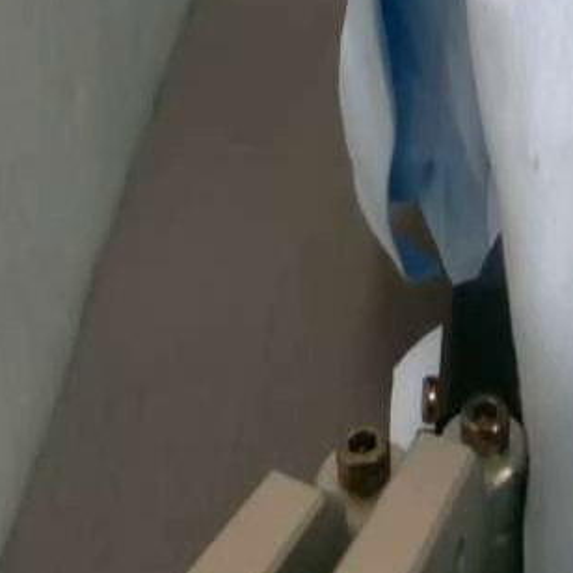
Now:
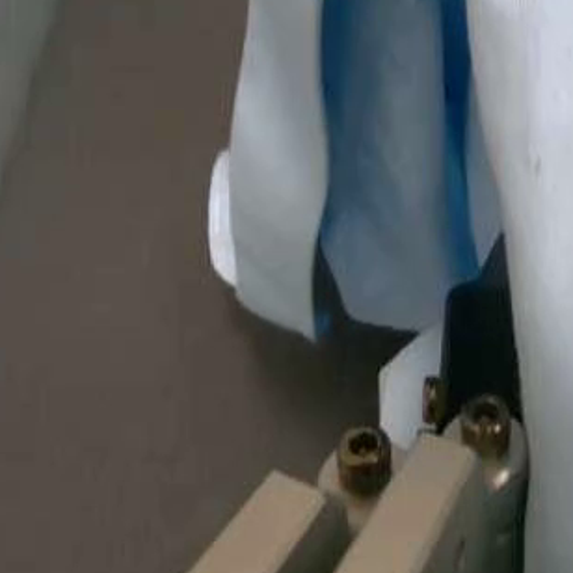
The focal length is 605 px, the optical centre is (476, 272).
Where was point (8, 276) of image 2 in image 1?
[124, 271]
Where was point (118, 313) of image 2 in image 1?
[214, 314]
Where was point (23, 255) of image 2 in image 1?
[138, 254]
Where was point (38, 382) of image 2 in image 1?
[144, 369]
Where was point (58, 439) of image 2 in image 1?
[158, 423]
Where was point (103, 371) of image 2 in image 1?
[198, 365]
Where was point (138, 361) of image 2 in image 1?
[229, 361]
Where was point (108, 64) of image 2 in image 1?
[219, 86]
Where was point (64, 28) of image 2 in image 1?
[183, 51]
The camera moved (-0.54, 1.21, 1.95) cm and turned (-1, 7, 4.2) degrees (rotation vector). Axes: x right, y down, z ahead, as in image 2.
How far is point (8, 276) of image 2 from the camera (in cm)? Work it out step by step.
Same point in image 1: (124, 271)
Lens distortion: small
With the camera's turn undone = (124, 271) rotated by (1, -7, -4.2) degrees = (18, 291)
Parallax in y = 291 - 276 = 15 px
Pixels from centre = 291 - 272 = 19 px
Depth = (focal length * move down - pixels from centre * move ahead) / parallax = (605 * 1.21 - 19 * 1.95) / 15 = (732.05 - 37.05) / 15 = 695 / 15 = 46.3 cm
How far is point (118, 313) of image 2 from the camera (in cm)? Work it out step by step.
Same point in image 1: (214, 314)
Lens distortion: small, but non-square pixels can throw off triangulation
Depth by eye ≈ 44.5 cm
